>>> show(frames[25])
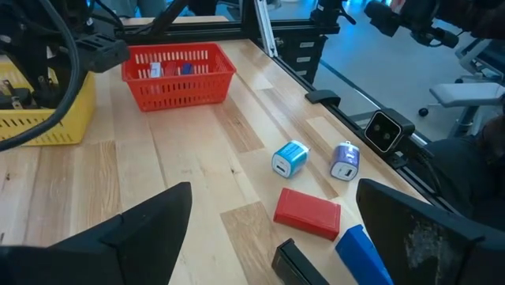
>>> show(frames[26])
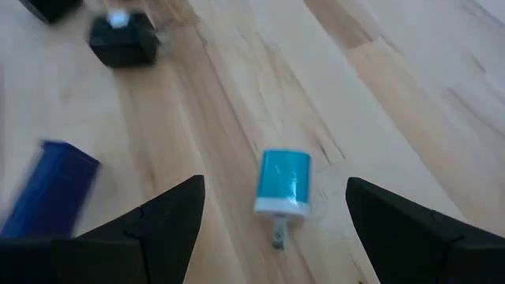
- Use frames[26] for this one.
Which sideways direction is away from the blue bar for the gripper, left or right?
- right
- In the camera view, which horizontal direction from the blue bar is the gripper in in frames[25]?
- left
